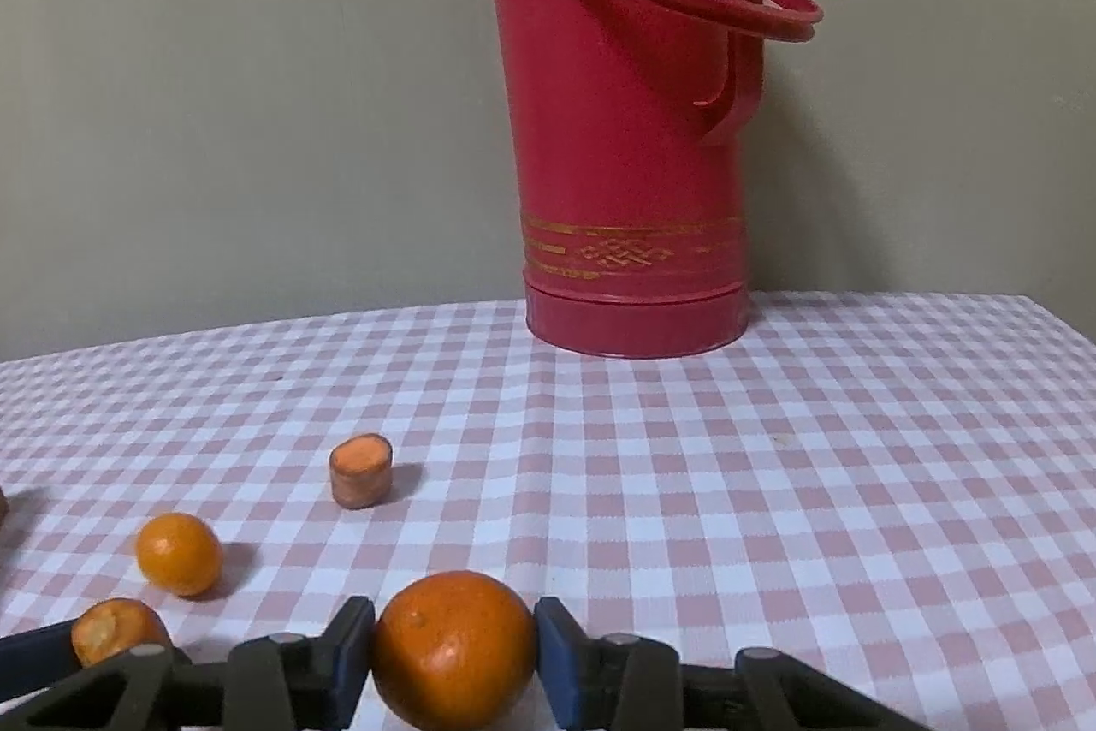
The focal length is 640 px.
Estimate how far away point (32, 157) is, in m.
0.50
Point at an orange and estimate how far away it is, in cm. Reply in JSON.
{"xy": [453, 646], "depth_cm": 12.1}
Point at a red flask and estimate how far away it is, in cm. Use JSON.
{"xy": [638, 20], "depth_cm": 25.8}
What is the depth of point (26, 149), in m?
0.50
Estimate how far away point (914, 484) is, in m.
0.23
